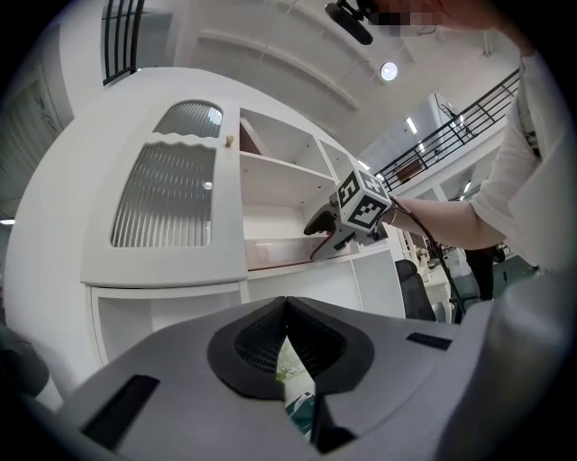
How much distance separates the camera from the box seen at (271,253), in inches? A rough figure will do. 10 in, roughly.
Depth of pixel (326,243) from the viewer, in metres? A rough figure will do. Close to 0.26 m.
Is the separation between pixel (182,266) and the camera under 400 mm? Yes.
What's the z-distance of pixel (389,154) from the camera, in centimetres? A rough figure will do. I'd estimate 403 cm.
